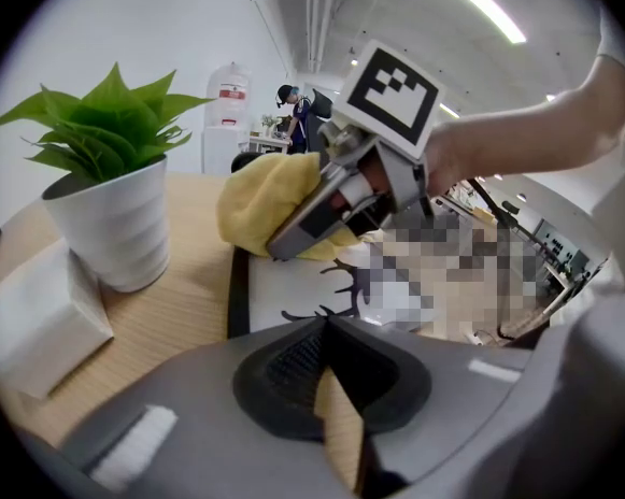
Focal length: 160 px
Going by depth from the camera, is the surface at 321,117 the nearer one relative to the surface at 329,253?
nope
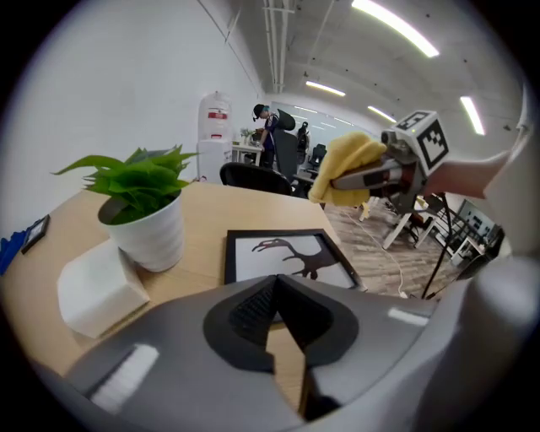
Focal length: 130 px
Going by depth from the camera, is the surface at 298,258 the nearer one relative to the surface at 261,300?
nope
